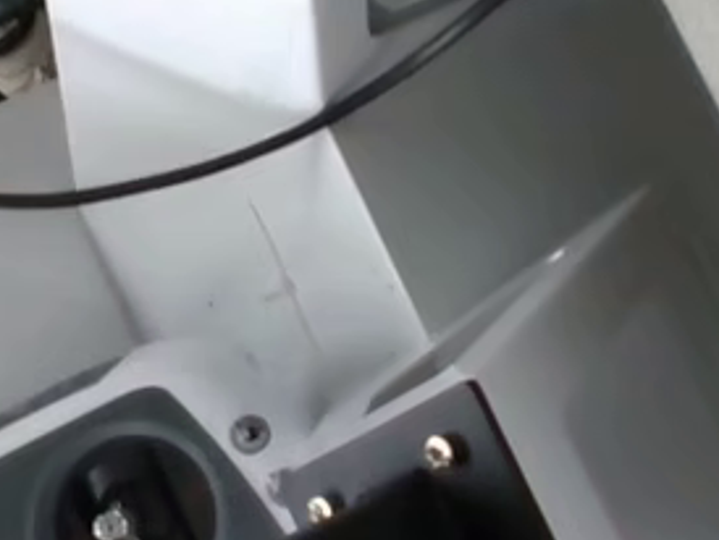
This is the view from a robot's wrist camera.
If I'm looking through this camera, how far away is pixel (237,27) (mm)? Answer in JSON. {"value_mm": 491}
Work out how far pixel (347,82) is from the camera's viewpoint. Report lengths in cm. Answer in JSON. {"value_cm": 50.0}
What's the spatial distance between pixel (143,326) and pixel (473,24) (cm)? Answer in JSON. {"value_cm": 17.6}
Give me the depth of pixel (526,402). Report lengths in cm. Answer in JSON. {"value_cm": 35.5}
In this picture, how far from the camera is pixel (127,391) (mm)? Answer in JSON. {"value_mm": 479}
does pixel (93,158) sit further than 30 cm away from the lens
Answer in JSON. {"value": true}
